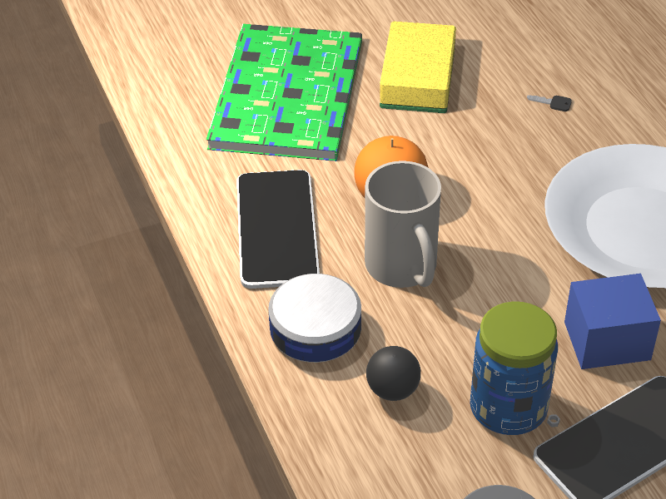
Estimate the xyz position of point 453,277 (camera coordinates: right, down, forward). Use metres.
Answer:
(0.116, 0.027, 1.301)

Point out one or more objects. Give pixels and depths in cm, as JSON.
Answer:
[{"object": "book", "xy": [286, 92], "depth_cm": 147.4}, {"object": "mug", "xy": [399, 232], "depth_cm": 123.9}]

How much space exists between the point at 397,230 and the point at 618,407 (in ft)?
0.826

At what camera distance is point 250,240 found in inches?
52.27

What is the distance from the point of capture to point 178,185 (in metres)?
1.396

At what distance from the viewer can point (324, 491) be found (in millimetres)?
1134

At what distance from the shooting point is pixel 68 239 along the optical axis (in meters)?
2.426

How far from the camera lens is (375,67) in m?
1.525

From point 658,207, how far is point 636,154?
6.6cm

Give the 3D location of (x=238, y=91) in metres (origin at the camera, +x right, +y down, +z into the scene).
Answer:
(-0.103, -0.173, 1.477)

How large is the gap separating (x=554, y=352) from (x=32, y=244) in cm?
148.8

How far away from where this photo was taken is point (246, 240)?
4.356ft

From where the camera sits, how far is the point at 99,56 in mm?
1546

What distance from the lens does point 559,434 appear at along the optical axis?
3.810 feet

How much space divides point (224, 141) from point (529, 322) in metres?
0.444

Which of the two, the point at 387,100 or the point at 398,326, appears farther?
the point at 387,100

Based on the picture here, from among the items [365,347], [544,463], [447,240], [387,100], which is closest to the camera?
[544,463]

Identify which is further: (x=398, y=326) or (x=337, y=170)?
(x=337, y=170)
